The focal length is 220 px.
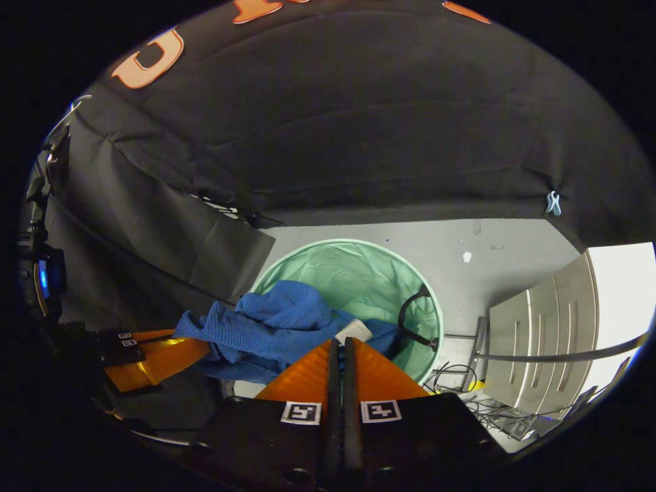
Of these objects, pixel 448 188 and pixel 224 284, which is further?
pixel 224 284

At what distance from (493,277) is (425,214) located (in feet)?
1.441

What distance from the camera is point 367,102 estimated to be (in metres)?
0.449

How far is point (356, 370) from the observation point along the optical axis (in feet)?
0.338

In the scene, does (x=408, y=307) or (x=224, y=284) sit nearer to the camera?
(x=408, y=307)

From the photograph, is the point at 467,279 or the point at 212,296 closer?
the point at 212,296

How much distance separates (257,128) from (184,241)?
2.010 ft

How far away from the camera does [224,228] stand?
958mm

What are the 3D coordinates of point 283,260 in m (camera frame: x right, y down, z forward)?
(-0.091, 0.032, 0.440)

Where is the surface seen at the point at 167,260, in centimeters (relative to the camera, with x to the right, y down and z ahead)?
(-67.6, 6.4, 72.9)

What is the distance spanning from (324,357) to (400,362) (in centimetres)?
33.1

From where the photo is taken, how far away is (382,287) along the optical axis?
0.575 meters

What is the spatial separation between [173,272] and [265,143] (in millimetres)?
692

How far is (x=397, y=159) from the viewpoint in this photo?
25.48 inches

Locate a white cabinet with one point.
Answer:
(540, 328)

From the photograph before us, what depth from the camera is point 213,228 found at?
916mm

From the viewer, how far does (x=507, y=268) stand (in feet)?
2.273

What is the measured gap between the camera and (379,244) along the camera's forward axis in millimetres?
964
